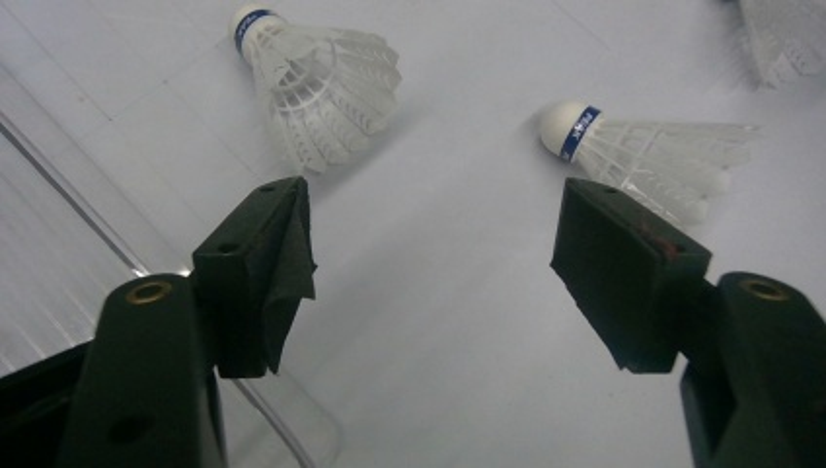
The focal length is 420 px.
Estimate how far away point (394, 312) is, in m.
0.18
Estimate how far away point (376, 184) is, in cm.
19.5
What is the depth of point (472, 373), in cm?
17.9
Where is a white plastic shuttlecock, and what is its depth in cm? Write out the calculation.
Location: (661, 160)
Edges: (554, 153), (729, 177)
Size in the image = √((729 - 554)² + (177 - 153)²) = 177 px
Physical size ≈ 6.9 cm
Depth = focal length · physical size / size in the image = 420 · 6.9 / 177 = 16.4 cm
